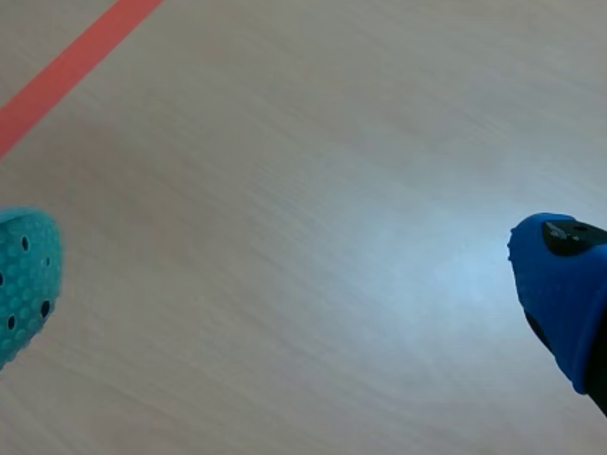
3D distance between the smooth wood-grain table near (342, 96) and the spot at pixel (596, 96)	166 millimetres
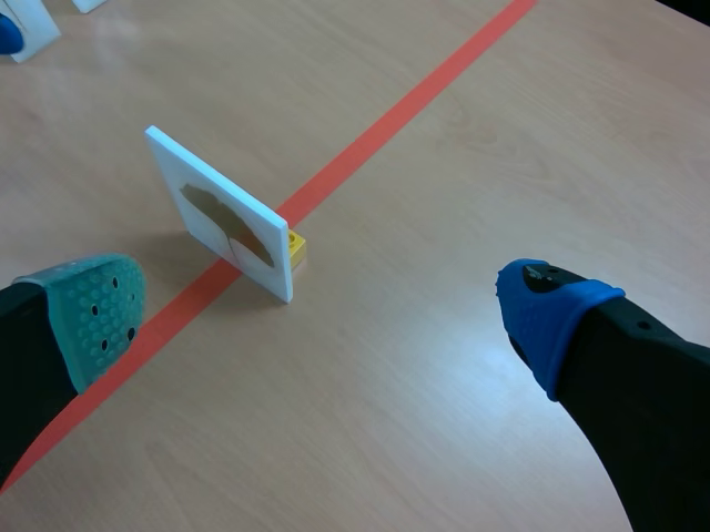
3D distance between the spot at pixel (91, 296) and the card near (223, 216)	155 millimetres
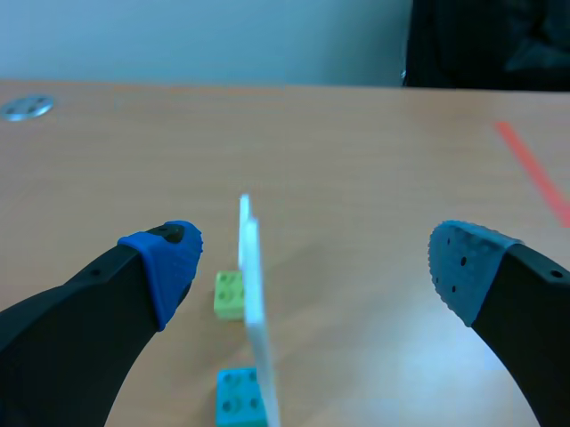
3D distance between the studded cyan brick near (239, 402) and the studded lime-green brick near (230, 293)	83 millimetres
